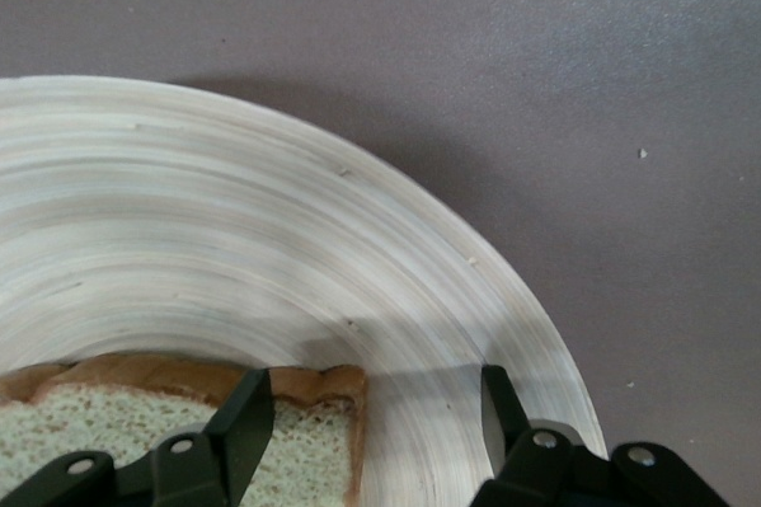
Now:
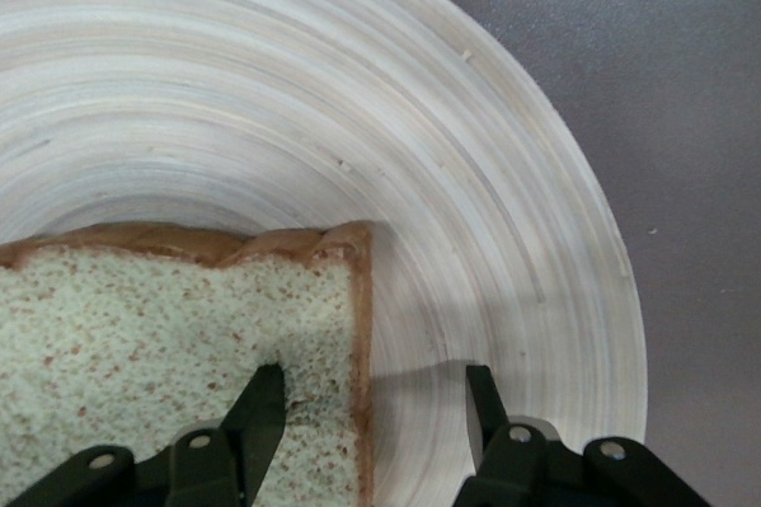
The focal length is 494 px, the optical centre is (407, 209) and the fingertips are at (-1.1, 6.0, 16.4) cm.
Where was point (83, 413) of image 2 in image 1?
out of view
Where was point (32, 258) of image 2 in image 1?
[49, 394]
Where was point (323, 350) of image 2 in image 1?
[318, 488]
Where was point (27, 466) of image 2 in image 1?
out of view
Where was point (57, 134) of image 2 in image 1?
[89, 278]
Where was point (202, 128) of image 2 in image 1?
[225, 283]
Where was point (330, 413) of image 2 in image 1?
out of view
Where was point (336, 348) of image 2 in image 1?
[331, 487]
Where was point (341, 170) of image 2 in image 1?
[350, 329]
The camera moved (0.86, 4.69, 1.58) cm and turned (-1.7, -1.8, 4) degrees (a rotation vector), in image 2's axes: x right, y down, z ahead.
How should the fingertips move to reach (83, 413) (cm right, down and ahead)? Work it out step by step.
Same point in image 1: out of view, so can't triangulate
Estimated depth ≈ 15.6 cm
Right of the camera ≈ -10.4 cm
Down from the camera ≈ 6.6 cm
From the fingertips = (right, down, depth) - fingertips = (-10.4, 6.6, 15.6) - (-1.1, 6.0, 16.4) = (-9.3, 0.6, -0.8) cm
Would closing now pinch that exact spot? no
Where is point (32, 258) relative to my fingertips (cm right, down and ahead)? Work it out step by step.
Same point in image 1: (49, 394)
Lens distortion: small
With the camera's turn undone = (49, 394) rotated by (1.7, 1.8, -4) degrees = (89, 397)
Parallax in y = 397 - 258 = 139 px
Pixels from centre = 397 - 209 = 188 px
Depth = (focal length * move down - pixels from centre * move ahead) / parallax = (494 * 4.69 - 188 * 1.58) / 139 = (2316.86 - 297.04) / 139 = 2019.82 / 139 = 14.5 cm
Right of the camera ≈ -11.2 cm
Down from the camera ≈ 1.5 cm
From the fingertips = (right, down, depth) - fingertips = (-11.2, 1.5, 14.5) - (-1.1, 6.0, 16.4) = (-10.1, -4.5, -1.9) cm
Would closing now pinch that exact spot? no
